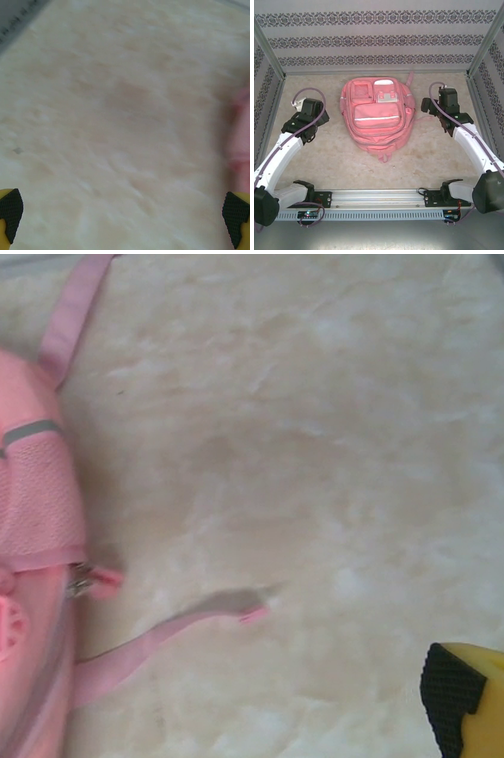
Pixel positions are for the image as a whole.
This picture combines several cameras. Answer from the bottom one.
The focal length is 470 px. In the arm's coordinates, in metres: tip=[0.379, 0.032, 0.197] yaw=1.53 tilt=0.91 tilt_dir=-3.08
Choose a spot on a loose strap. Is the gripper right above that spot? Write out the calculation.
Loose strap: pixel (170, 635)
Going straight down, the gripper lands at: (235, 701)
Error right in the image ≈ -0.037 m
Error up in the image ≈ 0.038 m
Image right, in the arm's axes = (cos(yaw), sin(yaw)) = (cos(1.53), sin(1.53)) = (0.041, 0.999)
Image up, in the arm's axes = (-sin(yaw), cos(yaw)) = (-0.999, 0.041)
Move = error right × image right + error up × image up = -0.037 × (0.041, 0.999) + 0.038 × (-0.999, 0.041) = (-0.039, -0.035) m
New position = tip + move = (0.379, 0.032) + (-0.039, -0.035) = (0.340, -0.003) m
Length of the move = √((-0.039)² + (-0.035)²) = 0.052 m
Lined up (within 0.02 m)? 0.052 ≥ 0.02, so no
